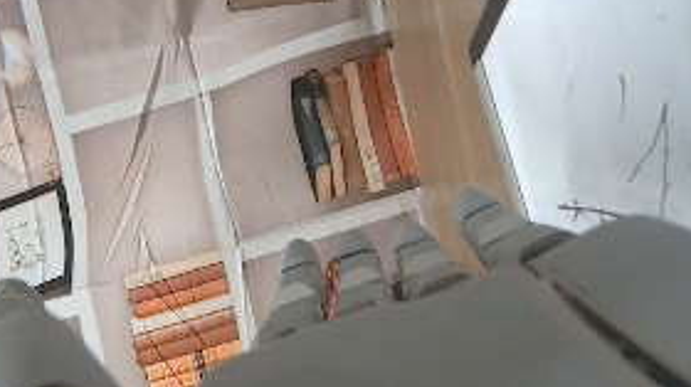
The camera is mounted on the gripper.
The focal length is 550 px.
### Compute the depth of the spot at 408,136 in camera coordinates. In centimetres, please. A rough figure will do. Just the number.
57

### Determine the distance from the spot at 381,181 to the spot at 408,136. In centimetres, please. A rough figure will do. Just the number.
5

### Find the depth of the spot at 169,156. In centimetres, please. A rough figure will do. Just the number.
55

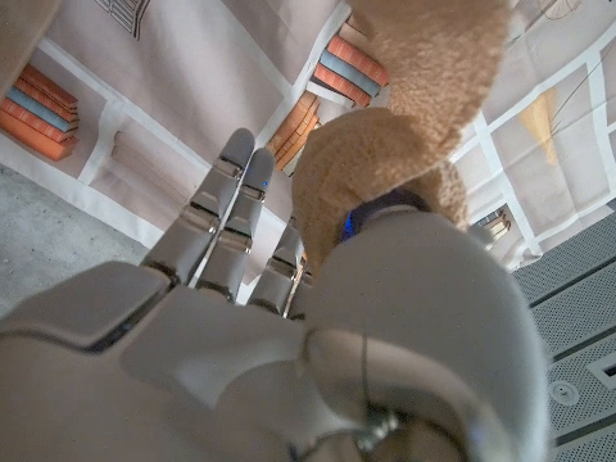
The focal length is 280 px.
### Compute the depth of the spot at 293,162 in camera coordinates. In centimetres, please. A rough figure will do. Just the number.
48

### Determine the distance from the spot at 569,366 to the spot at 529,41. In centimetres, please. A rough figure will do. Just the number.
111

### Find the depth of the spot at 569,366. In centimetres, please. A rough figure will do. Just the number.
108

